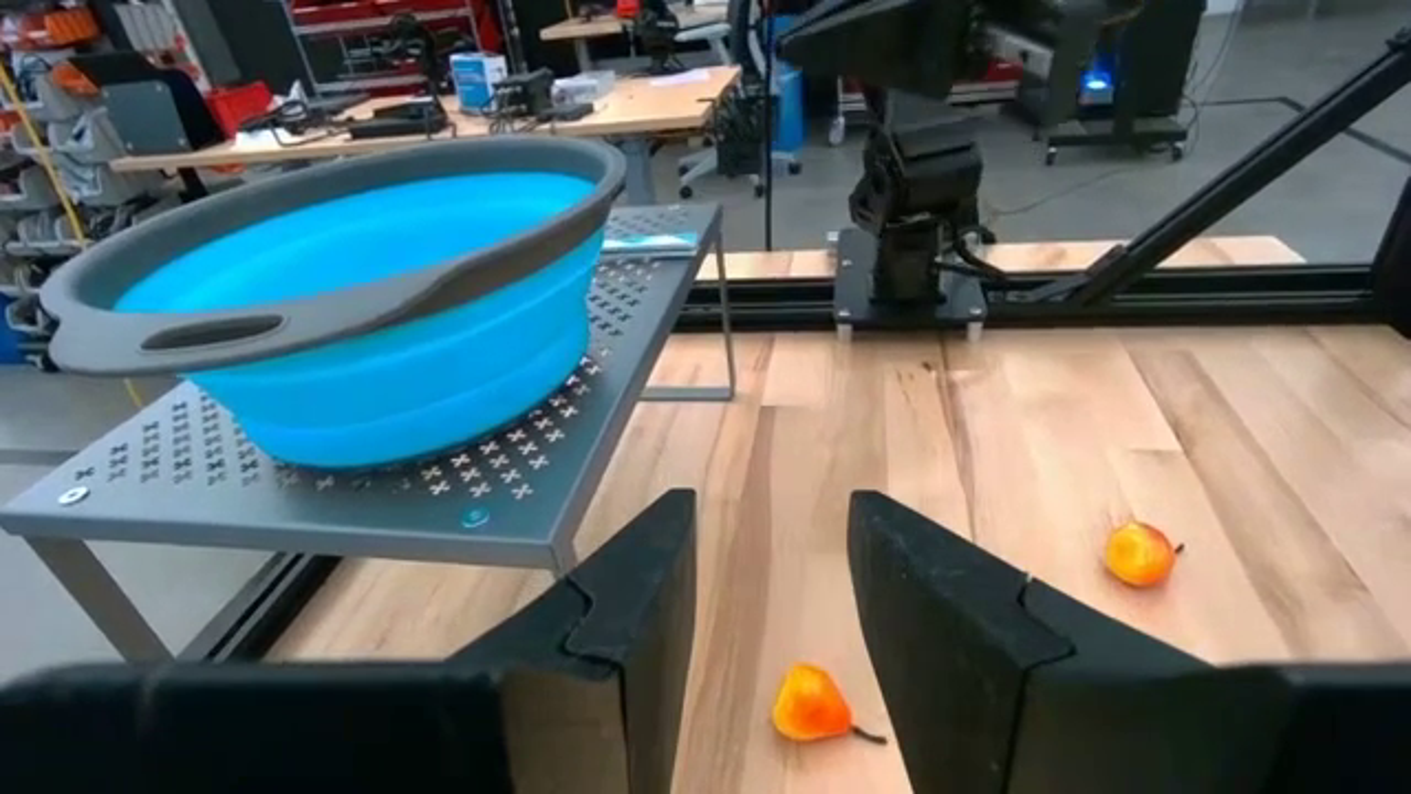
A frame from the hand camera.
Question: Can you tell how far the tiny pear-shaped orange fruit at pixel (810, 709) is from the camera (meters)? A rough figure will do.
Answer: Roughly 0.31 m from the viewpoint.

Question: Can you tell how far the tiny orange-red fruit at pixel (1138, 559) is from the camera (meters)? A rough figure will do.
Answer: Roughly 0.36 m from the viewpoint.

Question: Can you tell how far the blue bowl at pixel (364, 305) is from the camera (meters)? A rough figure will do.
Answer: Roughly 0.18 m from the viewpoint.

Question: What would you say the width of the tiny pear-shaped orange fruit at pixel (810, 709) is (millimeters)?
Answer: 31 mm, roughly.

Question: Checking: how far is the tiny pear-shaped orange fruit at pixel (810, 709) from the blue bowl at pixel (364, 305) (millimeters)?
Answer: About 242 mm, straight-line.

